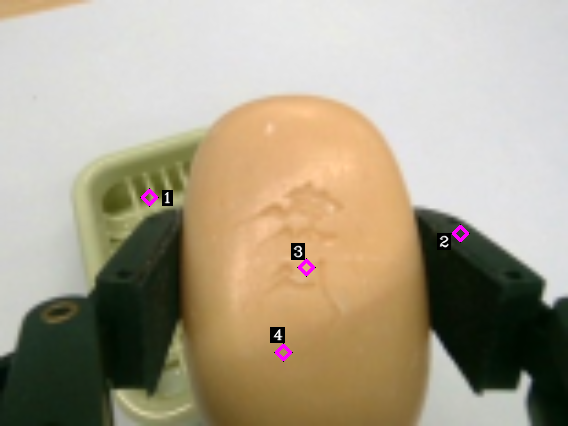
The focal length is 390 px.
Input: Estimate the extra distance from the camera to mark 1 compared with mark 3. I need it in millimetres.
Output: 110 mm
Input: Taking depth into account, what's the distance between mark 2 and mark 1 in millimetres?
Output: 145 mm
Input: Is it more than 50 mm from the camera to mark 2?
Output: yes
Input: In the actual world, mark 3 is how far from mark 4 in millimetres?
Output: 16 mm
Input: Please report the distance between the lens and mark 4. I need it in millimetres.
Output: 71 mm
